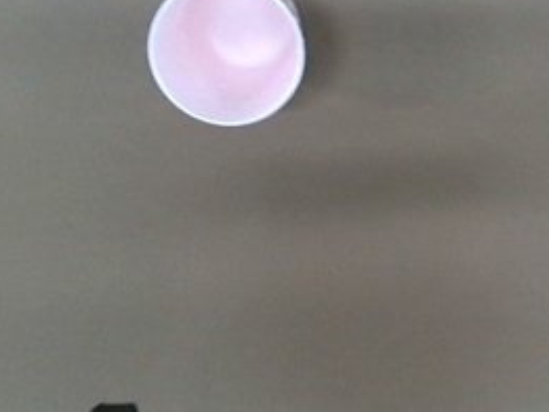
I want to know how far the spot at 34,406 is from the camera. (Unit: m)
Approximately 0.611 m
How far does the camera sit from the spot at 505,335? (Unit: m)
Approximately 0.554 m
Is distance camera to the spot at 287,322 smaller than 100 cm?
Yes
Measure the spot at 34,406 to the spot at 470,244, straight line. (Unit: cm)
Approximately 31.7 cm
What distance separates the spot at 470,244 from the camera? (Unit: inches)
Approximately 20.9 in
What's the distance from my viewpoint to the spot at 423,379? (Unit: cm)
Approximately 57.4 cm
